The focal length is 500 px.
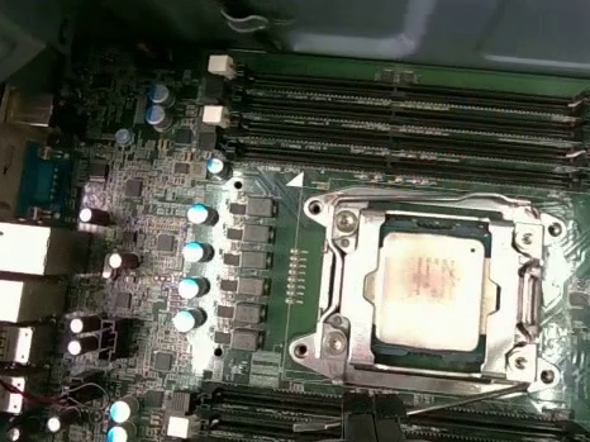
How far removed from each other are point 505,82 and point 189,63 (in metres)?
0.131

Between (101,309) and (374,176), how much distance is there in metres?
0.121

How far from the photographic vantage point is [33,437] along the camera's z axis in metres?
0.206

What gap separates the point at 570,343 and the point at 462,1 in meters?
0.132

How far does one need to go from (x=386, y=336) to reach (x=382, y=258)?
2.9 cm

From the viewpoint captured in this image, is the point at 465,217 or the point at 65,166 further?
the point at 65,166

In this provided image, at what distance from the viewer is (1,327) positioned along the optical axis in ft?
0.637

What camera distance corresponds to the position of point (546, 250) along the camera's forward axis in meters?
0.188

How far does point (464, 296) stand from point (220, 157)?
0.109m

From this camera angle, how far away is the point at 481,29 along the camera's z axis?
0.169 m

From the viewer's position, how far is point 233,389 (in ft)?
0.637

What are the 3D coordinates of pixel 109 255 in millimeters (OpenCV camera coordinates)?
(-75, 14, 209)

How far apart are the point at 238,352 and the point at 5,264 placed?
8.8 centimetres

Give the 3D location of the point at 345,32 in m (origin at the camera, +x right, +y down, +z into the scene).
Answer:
(0.020, -0.074, 0.194)

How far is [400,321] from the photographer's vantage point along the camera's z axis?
0.186 metres

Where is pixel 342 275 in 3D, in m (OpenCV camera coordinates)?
(0.019, 0.021, 0.192)

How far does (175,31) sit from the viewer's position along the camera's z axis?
0.200 meters

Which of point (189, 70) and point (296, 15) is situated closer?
point (296, 15)

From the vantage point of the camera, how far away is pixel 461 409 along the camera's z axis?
0.609 feet

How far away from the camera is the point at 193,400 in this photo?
183 mm

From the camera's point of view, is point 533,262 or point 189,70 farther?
point 189,70
